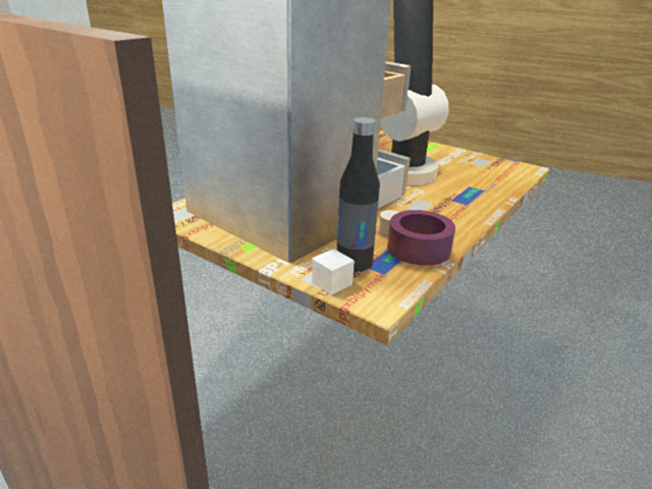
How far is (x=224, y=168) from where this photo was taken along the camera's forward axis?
825mm

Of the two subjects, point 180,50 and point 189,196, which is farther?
point 189,196

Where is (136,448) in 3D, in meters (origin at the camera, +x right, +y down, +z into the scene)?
(-0.158, 0.170, 0.418)

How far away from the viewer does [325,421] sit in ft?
4.709

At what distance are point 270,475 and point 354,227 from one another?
0.832 m

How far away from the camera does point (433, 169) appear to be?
3.612 feet

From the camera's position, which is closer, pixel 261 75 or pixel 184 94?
pixel 261 75

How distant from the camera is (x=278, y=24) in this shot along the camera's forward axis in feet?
2.097

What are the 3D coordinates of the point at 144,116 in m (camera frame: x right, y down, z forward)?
(-0.091, -0.064, 0.252)

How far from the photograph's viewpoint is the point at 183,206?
974 millimetres

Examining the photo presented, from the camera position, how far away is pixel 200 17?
73.3 cm

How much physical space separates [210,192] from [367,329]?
38.2cm

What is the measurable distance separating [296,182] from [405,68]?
31.7cm

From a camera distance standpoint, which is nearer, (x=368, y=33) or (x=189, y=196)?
(x=368, y=33)

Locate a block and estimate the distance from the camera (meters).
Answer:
[332, 271], 0.708 meters

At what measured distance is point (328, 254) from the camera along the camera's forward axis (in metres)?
0.745

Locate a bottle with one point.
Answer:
[359, 199]

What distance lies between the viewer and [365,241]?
2.500 ft

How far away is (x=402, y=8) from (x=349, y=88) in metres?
0.326
